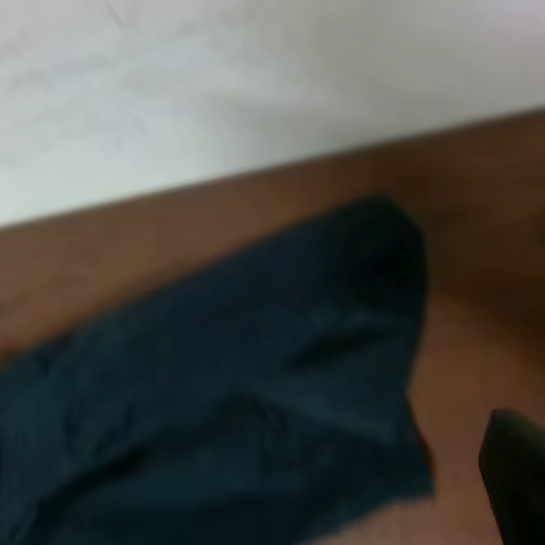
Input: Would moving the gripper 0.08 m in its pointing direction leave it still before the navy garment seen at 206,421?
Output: Yes
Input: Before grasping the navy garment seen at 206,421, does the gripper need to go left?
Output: Yes
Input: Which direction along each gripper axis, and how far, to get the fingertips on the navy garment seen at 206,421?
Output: 0.022 m left / 0.158 m down / 0.186 m forward
